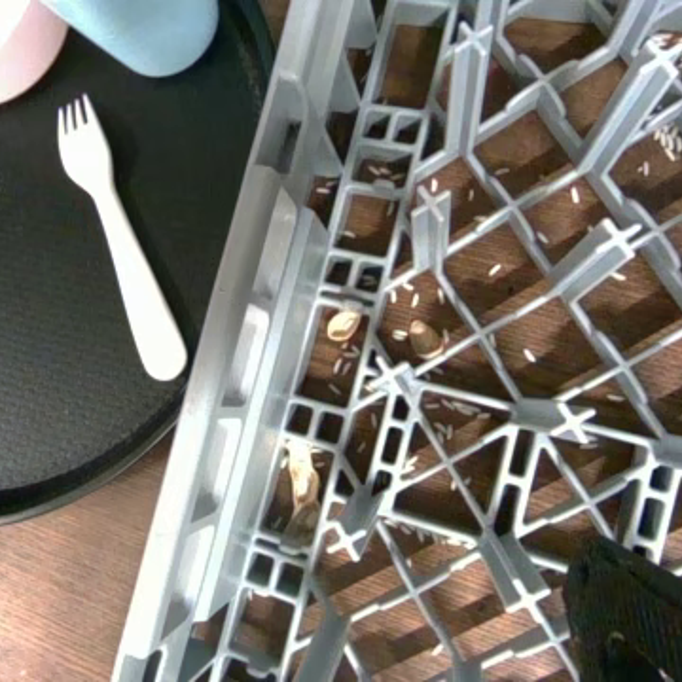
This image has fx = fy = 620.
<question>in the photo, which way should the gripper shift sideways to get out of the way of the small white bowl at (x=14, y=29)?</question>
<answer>right</answer>
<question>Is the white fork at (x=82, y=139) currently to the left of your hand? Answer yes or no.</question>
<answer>yes</answer>
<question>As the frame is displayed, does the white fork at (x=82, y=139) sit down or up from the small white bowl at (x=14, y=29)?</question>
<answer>down</answer>
